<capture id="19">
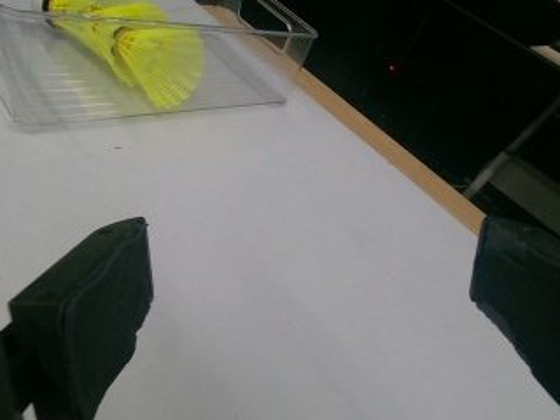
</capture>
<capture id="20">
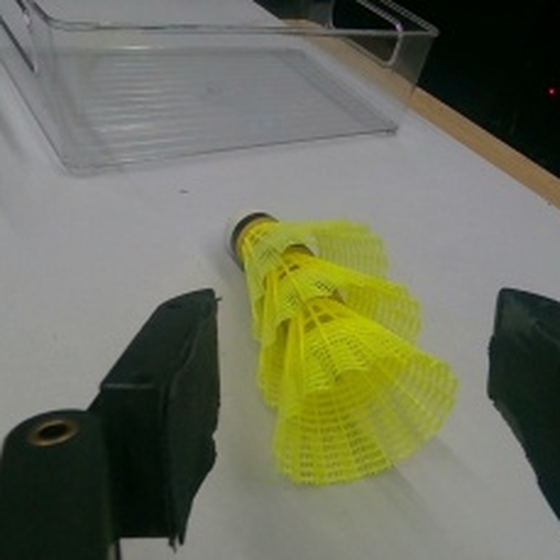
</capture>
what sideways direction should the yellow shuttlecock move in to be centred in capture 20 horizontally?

Left

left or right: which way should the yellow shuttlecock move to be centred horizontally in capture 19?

Right

